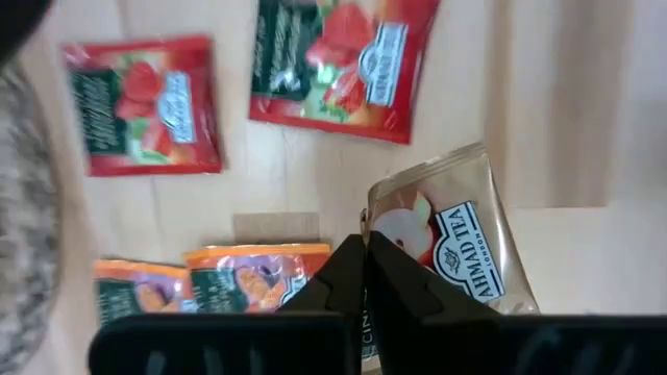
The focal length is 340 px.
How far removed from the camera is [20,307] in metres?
0.21

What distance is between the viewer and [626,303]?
15.7 cm

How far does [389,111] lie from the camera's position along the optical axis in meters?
0.15

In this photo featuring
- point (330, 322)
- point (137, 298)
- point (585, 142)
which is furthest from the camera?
point (137, 298)

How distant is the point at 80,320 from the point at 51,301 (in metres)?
0.02

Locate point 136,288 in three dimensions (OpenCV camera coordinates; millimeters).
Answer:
(-114, 56, 192)

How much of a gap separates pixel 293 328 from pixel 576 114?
15.6 cm

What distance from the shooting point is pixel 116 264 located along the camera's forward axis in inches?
7.52

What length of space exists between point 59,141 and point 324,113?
0.14m

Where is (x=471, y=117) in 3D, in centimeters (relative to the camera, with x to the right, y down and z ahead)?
(5.9, -3.2, 14.6)

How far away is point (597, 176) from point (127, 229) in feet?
0.77

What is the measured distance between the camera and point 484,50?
0.14 metres

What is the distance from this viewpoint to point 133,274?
19.0 cm

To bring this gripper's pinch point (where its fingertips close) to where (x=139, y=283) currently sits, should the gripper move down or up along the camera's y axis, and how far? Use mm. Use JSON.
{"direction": "down", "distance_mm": 34}

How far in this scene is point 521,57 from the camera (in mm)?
138

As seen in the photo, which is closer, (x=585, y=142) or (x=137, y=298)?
(x=585, y=142)

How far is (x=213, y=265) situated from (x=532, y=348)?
17.0 cm

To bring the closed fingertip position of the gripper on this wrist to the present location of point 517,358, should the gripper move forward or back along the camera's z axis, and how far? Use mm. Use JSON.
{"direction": "back", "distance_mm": 74}

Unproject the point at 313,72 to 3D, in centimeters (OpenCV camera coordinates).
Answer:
(-1.0, -5.2, 14.8)

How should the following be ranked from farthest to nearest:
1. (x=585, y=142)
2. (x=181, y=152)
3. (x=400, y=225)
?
1. (x=181, y=152)
2. (x=585, y=142)
3. (x=400, y=225)

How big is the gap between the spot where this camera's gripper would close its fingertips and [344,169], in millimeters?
59

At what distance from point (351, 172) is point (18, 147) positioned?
0.18m

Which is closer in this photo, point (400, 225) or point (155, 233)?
point (400, 225)

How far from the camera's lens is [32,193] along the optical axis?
0.605 ft

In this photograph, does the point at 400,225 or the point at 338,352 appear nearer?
the point at 338,352

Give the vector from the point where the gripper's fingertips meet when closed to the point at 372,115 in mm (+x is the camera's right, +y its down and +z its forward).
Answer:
(6, -53, 40)

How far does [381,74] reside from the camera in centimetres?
14.4
